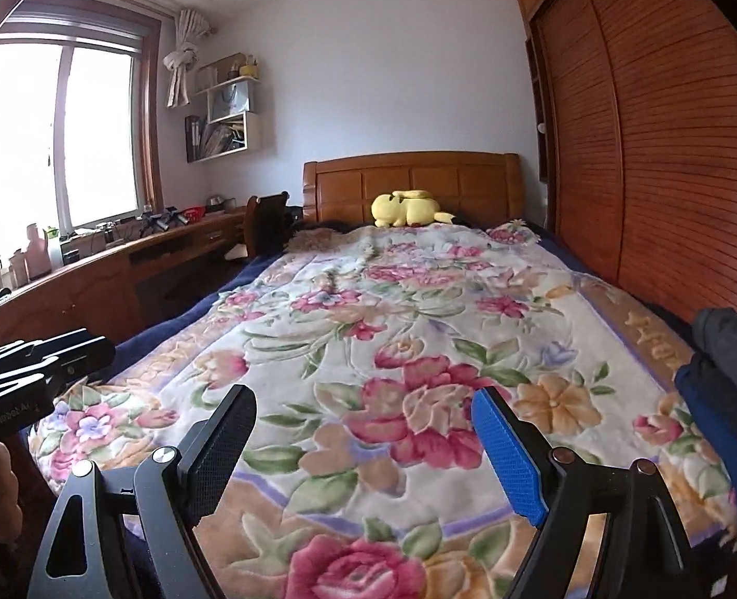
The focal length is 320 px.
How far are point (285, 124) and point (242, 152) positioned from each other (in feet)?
1.29

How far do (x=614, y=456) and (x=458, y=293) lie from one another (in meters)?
0.63

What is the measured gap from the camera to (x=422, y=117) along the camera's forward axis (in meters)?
1.83

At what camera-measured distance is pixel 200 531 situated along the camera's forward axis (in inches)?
9.64

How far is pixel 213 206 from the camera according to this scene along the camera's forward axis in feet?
6.99

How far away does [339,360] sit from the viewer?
634mm

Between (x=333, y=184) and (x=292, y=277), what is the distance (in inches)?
40.32

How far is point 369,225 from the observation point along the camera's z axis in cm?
175.7

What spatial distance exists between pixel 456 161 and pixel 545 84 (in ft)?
2.58

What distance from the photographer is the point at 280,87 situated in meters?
1.88

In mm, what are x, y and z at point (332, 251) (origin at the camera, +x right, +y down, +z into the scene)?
(-181, -241, 1578)

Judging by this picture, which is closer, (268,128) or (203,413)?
(203,413)

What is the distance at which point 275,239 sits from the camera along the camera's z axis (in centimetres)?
164.8

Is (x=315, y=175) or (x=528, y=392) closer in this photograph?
(x=528, y=392)

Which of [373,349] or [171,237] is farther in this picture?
[171,237]

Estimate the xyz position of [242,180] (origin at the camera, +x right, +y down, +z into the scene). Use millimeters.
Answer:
(-954, -909, 2170)

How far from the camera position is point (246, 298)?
1041 millimetres

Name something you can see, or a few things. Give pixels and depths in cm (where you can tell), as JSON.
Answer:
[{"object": "window", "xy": [55, 133]}, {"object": "wardrobe", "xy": [678, 149]}, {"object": "desk", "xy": [107, 268], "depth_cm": 100.2}]
